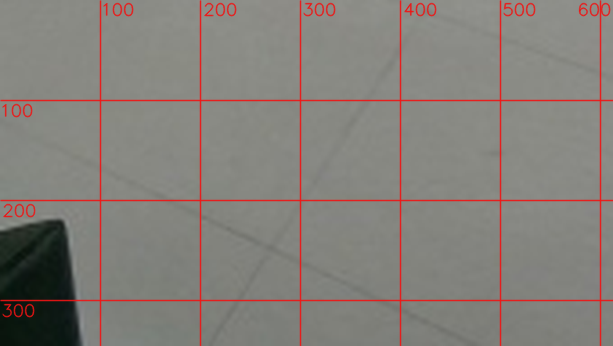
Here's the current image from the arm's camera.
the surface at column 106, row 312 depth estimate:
21 centimeters
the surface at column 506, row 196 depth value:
21 centimeters
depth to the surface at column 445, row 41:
24 centimeters
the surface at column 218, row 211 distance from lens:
22 centimeters
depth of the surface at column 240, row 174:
23 centimeters
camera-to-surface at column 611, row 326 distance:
19 centimeters
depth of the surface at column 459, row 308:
20 centimeters
